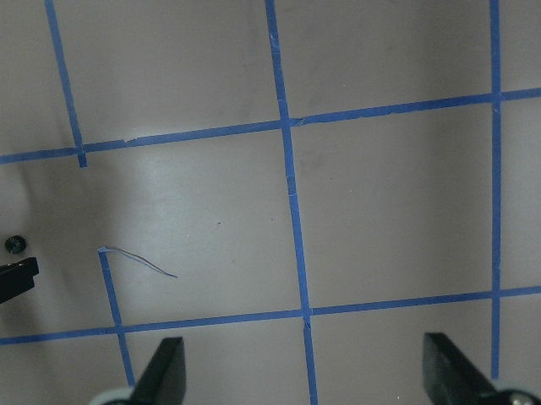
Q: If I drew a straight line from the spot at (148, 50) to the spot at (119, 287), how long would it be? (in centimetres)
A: 29
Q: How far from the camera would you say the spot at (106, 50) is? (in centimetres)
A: 44
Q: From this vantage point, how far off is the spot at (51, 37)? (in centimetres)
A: 44
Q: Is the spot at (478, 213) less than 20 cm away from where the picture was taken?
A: nope
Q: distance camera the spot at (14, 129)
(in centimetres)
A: 47
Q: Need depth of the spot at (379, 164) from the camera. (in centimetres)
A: 46
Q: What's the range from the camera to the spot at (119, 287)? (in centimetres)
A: 51
